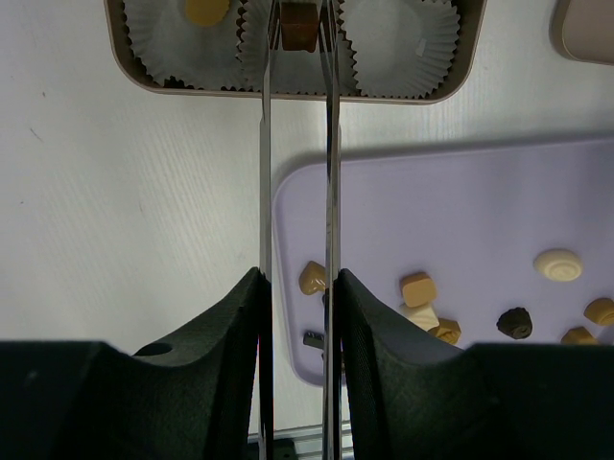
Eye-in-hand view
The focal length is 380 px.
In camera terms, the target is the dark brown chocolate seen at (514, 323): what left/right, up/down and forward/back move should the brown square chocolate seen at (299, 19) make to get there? Right by 7.4 in, then down by 7.8 in, then forward by 5.1 in
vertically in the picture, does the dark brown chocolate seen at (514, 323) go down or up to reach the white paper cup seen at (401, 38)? Up
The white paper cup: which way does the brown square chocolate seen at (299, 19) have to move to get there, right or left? Right
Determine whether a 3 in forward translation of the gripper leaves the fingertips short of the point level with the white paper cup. Yep
